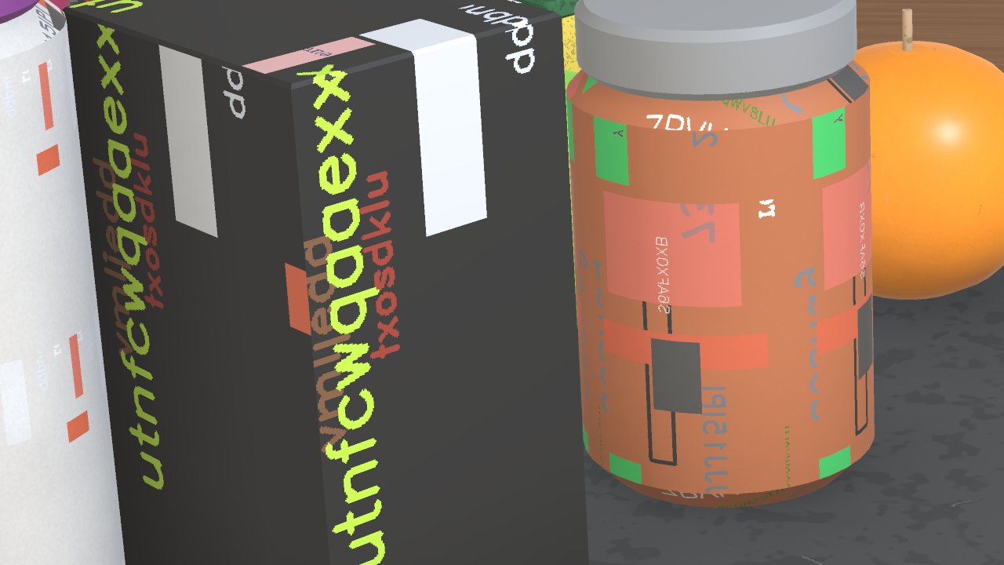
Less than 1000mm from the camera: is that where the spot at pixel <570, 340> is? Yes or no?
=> Yes.
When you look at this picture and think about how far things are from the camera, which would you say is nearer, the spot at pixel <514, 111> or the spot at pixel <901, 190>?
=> The spot at pixel <514, 111>.
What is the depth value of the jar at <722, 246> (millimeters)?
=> About 640mm.
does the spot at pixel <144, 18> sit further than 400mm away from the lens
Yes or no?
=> Yes.
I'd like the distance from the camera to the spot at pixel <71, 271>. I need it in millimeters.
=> About 594mm.
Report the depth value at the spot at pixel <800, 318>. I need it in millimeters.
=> About 649mm.
